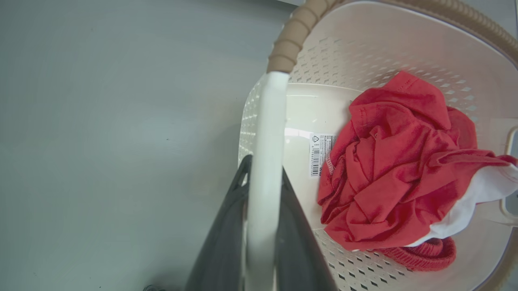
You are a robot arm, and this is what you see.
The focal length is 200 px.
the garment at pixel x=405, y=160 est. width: 13 cm
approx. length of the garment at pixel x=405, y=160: 19 cm
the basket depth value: 16 cm
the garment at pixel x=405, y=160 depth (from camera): 19 cm
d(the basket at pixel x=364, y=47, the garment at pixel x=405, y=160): 11 cm
